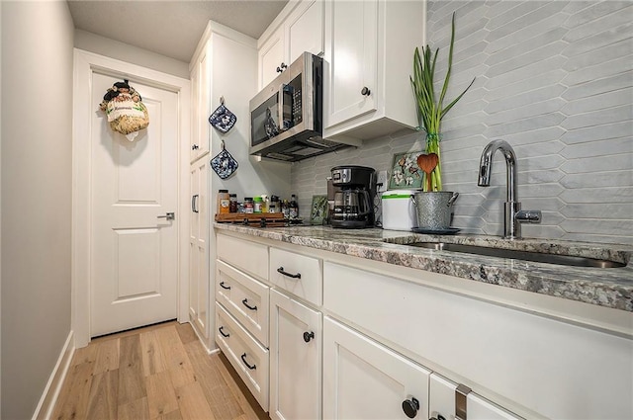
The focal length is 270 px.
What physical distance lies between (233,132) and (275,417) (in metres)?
1.77

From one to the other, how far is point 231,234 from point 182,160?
1.29 meters

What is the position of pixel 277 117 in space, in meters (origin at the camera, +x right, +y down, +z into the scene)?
(-0.24, -0.57, 1.64)

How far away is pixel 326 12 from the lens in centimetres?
138

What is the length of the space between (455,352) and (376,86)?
1.02 m

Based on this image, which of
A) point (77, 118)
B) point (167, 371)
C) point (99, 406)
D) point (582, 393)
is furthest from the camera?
point (77, 118)

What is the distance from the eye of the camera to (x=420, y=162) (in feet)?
3.79

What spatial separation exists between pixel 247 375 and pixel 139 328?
1528 millimetres

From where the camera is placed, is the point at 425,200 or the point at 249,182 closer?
the point at 425,200

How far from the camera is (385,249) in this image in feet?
2.10

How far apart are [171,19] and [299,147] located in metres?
1.34

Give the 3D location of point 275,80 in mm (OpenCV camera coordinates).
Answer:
(-259, -819, 1677)

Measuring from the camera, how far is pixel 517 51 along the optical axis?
0.96m

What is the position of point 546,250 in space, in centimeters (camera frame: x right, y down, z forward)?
(69, 12, 79)

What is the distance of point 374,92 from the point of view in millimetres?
1146

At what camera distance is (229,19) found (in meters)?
1.89

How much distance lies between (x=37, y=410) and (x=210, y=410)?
28.6 inches

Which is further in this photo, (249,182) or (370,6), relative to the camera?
(249,182)

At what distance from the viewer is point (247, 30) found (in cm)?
201

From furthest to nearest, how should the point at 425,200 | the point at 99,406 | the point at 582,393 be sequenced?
the point at 99,406 → the point at 425,200 → the point at 582,393

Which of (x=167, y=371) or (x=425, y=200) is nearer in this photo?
(x=425, y=200)

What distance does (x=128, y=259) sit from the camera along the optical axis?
89.9 inches

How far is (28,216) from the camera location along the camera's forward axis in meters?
1.10
